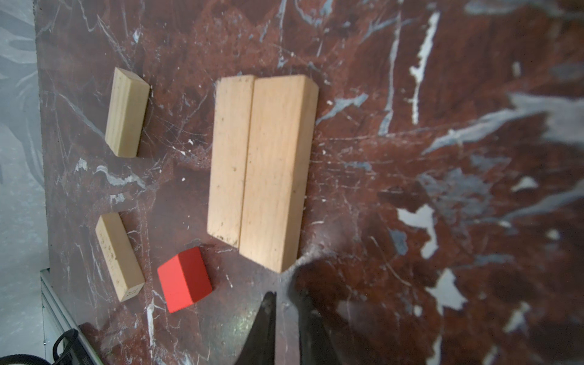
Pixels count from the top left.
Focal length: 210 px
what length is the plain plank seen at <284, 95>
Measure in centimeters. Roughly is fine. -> 7
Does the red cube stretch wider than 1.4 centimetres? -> Yes
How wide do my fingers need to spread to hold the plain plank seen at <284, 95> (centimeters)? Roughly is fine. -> 3
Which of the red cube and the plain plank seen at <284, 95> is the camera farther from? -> red cube
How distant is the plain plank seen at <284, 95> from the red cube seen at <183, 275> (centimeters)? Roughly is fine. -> 11
